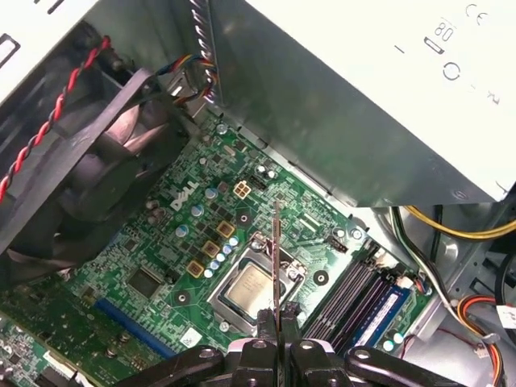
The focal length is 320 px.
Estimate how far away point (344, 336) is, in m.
0.236
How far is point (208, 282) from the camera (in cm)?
24.0
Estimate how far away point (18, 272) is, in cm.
12.6
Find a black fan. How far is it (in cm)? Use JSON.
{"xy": [86, 205], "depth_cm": 13.4}
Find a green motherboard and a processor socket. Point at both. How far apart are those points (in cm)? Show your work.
Green motherboard: at (162, 270), depth ≈ 23.9 cm
Processor socket: at (243, 293), depth ≈ 23.6 cm
Gap across the image ≈ 6.3 cm
Depth gap = 23.9 - 23.6 = 0.3 cm
Distance = √(gap across the image² + depth gap²) = √(6.3² + 0.3²) = 6.3 cm
